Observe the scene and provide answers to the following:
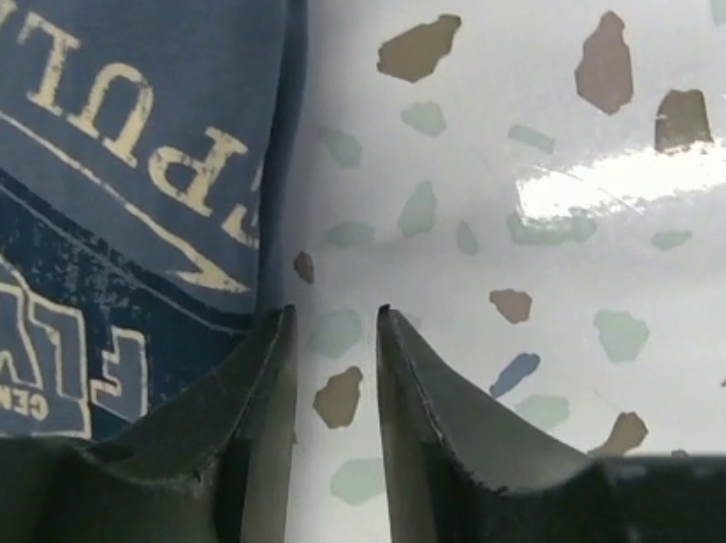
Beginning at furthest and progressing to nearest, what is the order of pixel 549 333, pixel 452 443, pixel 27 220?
pixel 549 333 → pixel 27 220 → pixel 452 443

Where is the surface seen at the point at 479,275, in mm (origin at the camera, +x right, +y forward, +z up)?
(28, 169, -1)

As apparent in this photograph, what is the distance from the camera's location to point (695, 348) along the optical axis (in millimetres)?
172

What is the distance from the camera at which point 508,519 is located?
0.154ft

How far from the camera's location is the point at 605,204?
15.9 centimetres

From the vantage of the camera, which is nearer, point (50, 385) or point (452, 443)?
point (452, 443)

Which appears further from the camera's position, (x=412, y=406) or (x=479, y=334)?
(x=479, y=334)

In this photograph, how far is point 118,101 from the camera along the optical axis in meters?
0.13

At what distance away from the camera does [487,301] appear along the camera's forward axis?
0.564ft

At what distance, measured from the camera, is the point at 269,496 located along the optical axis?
11.2 centimetres

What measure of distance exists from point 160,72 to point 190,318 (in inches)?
1.96

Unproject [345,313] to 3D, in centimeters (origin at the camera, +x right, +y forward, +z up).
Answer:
(-0.5, 17.6, -1.1)

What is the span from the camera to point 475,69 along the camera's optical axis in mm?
149

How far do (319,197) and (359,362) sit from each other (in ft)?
0.15

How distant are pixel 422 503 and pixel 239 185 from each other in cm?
7.2

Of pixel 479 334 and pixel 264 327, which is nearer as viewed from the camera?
pixel 264 327

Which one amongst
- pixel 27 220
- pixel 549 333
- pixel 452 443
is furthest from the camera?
pixel 549 333

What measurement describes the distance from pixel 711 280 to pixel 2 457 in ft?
0.54

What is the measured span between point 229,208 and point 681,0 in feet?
0.33

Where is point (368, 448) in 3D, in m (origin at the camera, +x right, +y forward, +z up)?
(0.001, 0.193, -0.049)

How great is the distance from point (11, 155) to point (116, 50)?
0.115 feet

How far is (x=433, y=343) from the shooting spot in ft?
0.58

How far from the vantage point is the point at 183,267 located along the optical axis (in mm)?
139
